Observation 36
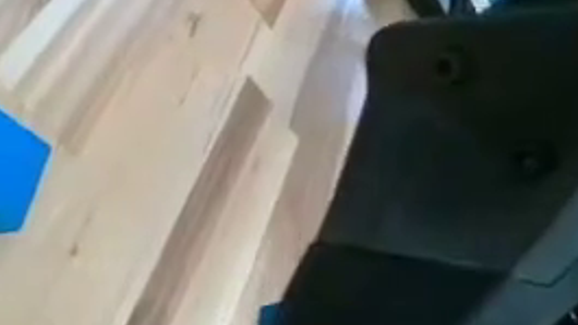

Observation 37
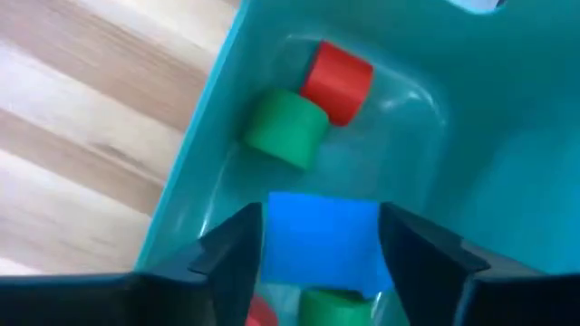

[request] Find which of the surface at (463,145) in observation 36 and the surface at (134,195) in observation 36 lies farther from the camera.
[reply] the surface at (134,195) in observation 36
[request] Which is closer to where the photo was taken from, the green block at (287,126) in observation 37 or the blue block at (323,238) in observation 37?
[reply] the blue block
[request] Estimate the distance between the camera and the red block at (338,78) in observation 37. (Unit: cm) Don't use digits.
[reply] fifteen centimetres
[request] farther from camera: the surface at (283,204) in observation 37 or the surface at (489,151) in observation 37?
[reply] the surface at (489,151) in observation 37
